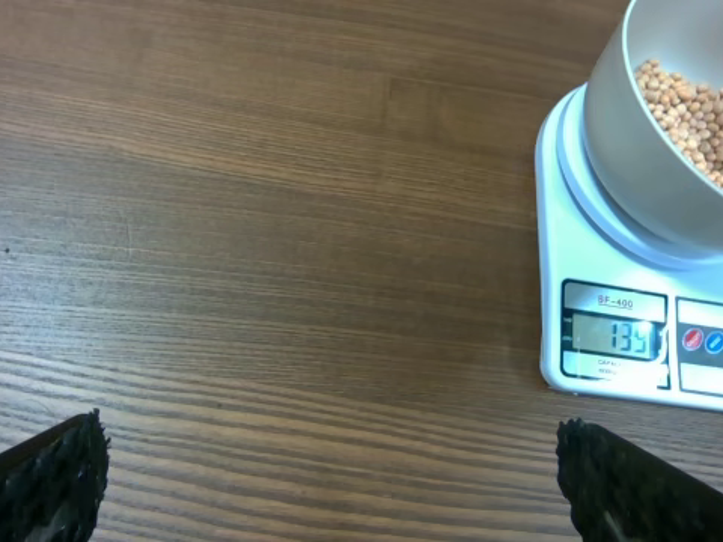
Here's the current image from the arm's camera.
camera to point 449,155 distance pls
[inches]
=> 12.9 in.
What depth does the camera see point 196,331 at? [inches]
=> 10.1 in.
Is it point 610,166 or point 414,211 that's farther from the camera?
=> Point 414,211.
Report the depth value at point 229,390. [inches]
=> 9.8 in.
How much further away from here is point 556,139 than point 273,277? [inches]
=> 1.6 in.
